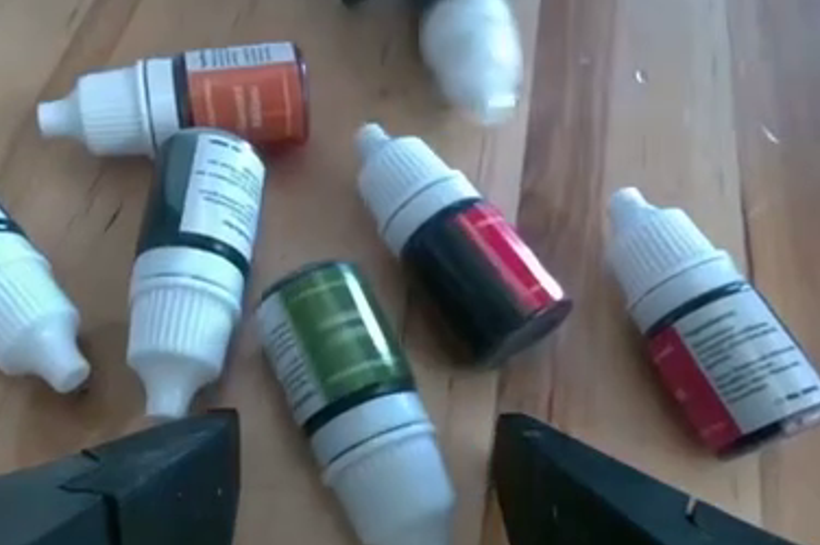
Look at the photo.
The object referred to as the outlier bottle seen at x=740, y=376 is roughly 4.8 centimeters long.
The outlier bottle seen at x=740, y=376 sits 10.5 centimeters from the camera.
